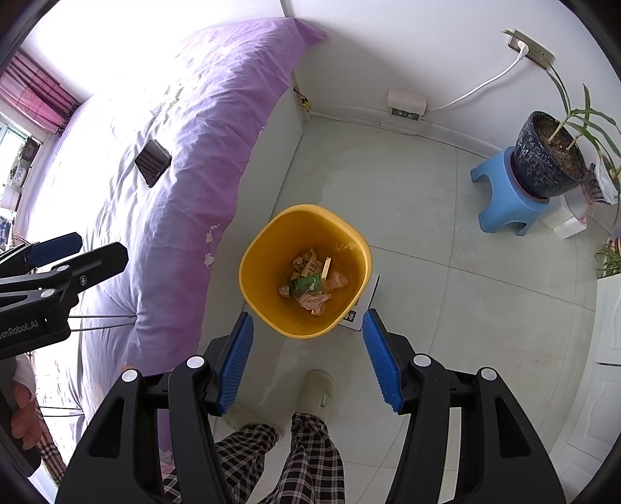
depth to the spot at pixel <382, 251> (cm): 77
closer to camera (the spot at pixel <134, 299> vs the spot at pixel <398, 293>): spot at pixel <134, 299>
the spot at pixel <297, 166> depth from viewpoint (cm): 89
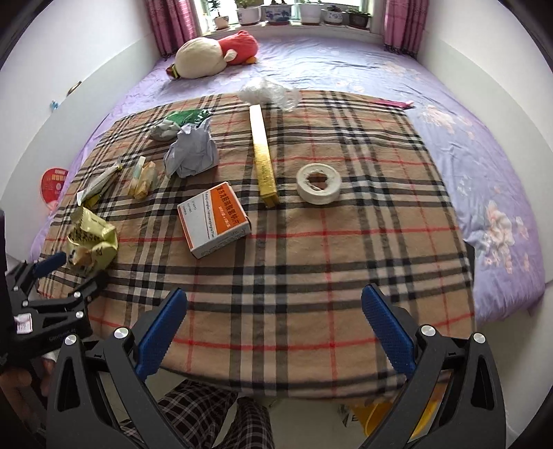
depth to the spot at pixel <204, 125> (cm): 21
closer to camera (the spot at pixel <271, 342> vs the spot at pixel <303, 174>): spot at pixel <271, 342>
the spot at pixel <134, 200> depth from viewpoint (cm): 20
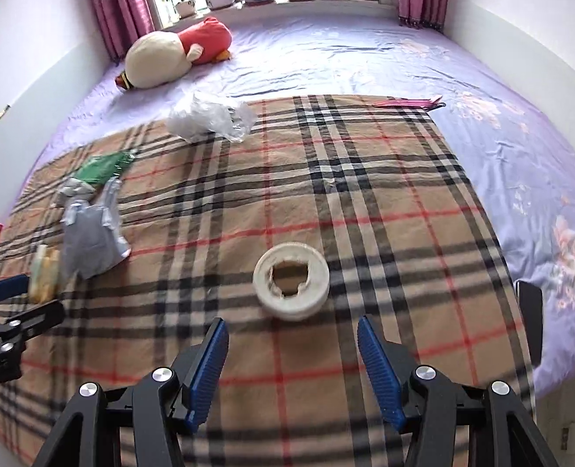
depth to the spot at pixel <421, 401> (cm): 6
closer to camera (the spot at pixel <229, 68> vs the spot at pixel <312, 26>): spot at pixel <229, 68>
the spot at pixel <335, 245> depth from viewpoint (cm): 16
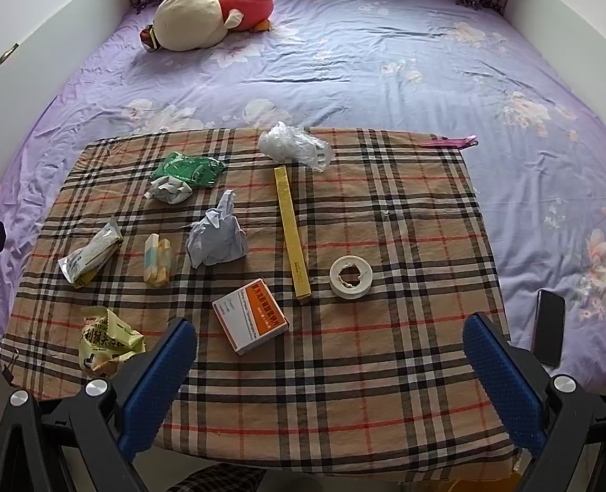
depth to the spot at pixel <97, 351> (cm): 24
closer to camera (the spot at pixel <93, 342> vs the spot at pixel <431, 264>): spot at pixel <93, 342>
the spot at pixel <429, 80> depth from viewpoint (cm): 90
